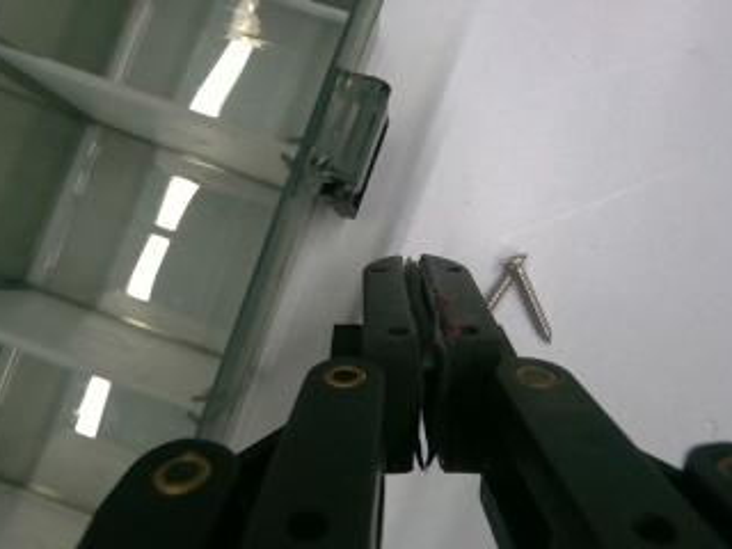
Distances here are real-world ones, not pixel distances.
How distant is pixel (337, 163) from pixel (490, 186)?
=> I get 52 mm.
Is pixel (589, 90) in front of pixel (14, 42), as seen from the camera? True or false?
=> false
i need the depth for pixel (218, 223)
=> 129 mm or so.
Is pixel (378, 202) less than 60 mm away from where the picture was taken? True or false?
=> false
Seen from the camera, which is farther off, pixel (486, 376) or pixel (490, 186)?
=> Pixel (490, 186), it's more distant.
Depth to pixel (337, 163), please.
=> Roughly 97 mm from the viewpoint.
